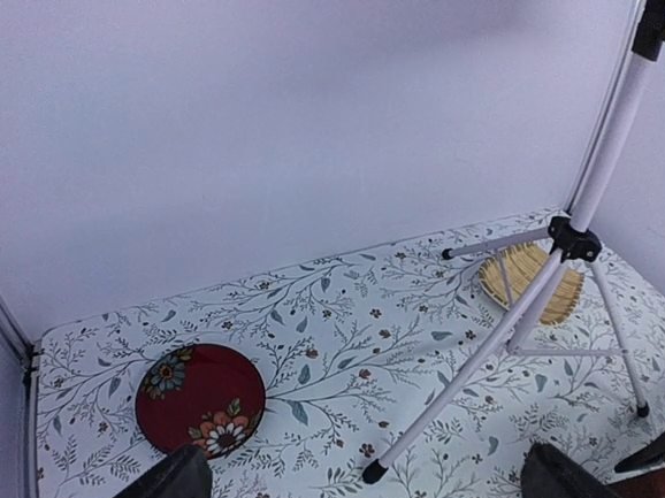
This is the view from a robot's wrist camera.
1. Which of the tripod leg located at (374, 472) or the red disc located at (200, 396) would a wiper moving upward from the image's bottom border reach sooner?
the tripod leg
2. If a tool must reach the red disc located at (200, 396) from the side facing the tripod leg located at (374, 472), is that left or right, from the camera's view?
right
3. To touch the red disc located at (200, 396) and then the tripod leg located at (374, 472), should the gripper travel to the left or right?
right
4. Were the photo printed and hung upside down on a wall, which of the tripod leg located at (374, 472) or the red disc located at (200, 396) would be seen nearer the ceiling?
the tripod leg
